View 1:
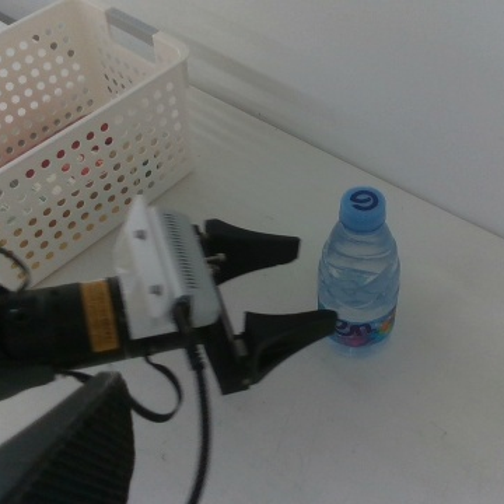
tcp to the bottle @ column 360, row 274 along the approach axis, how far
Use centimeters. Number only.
32
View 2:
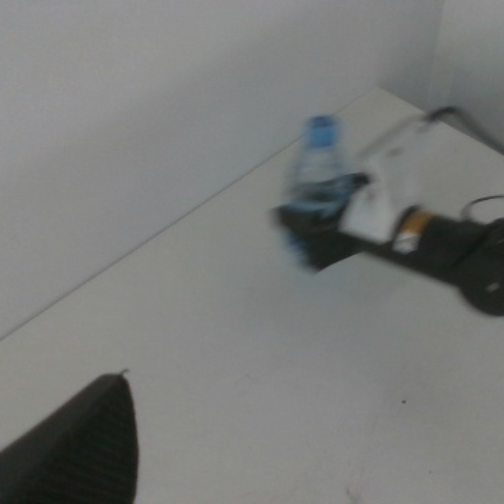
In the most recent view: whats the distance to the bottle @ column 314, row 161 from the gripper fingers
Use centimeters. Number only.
44
